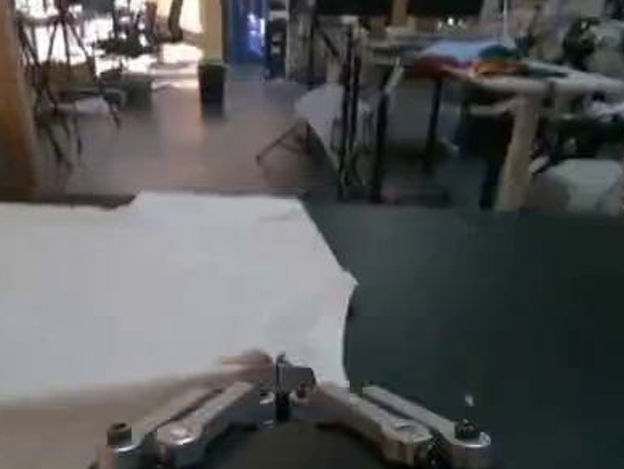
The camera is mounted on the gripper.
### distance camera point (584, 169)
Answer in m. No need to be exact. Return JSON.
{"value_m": 2.82}

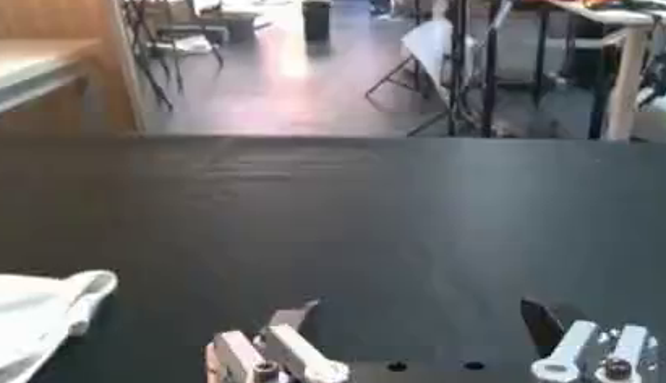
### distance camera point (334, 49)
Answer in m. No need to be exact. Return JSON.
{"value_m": 4.87}

